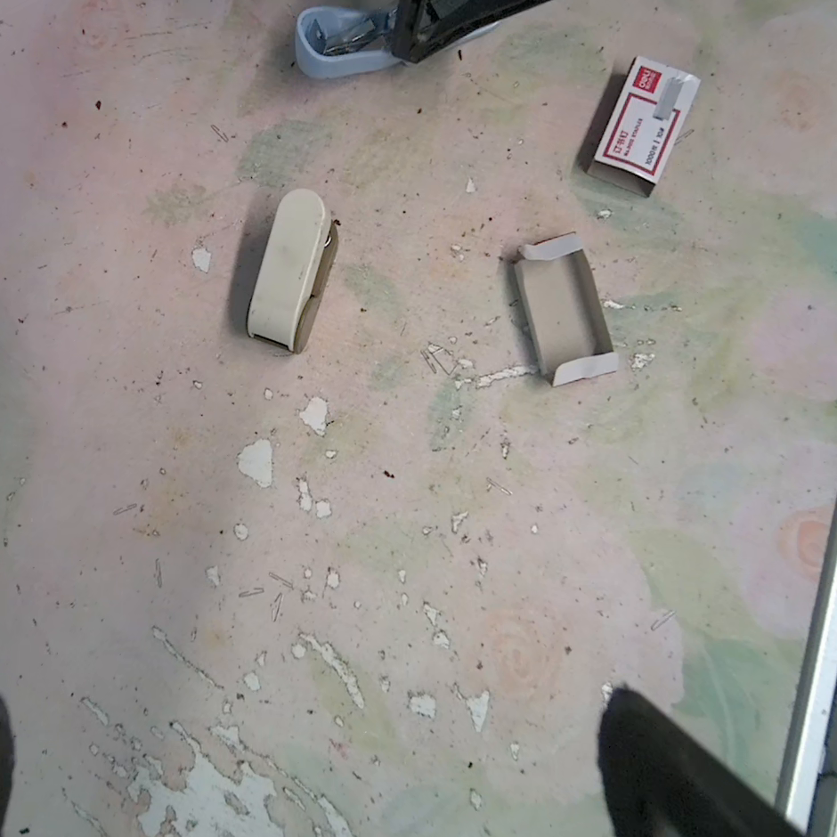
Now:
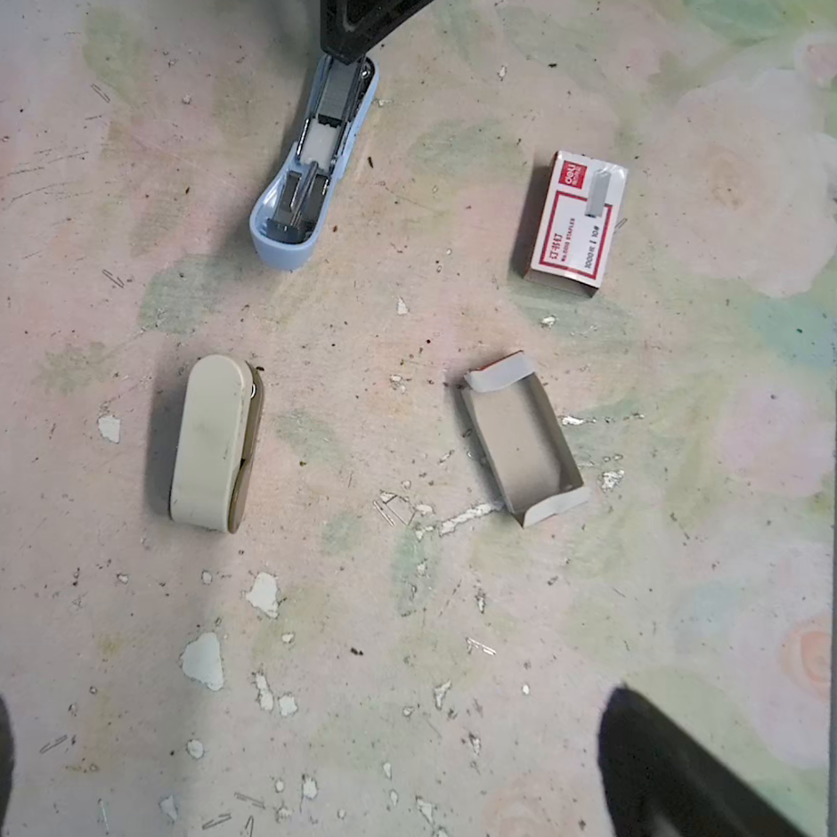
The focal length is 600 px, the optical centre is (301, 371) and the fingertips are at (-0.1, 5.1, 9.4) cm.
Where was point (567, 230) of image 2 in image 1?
[634, 128]
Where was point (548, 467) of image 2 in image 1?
[583, 340]
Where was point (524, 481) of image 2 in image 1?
[560, 350]
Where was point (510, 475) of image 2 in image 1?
[548, 343]
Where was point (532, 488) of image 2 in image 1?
[566, 355]
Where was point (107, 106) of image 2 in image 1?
out of view
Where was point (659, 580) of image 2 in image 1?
[672, 454]
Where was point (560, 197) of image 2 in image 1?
[632, 98]
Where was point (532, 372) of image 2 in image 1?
[582, 251]
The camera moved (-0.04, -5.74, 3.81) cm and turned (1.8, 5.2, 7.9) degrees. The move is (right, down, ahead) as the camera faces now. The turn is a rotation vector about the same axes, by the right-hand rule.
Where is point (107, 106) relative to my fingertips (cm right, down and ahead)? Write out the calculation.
Match in image 1: out of view, so can't triangulate
Depth by eye ≈ 28.3 cm
Right of the camera ≈ -9.2 cm
Down from the camera ≈ -11.7 cm
From the fingertips = (right, down, depth) - fingertips = (-9.2, -11.7, 28.3) - (-0.1, 5.1, 9.4) = (-9.1, -16.8, 18.9) cm
Would the fingertips close on that exact spot? no
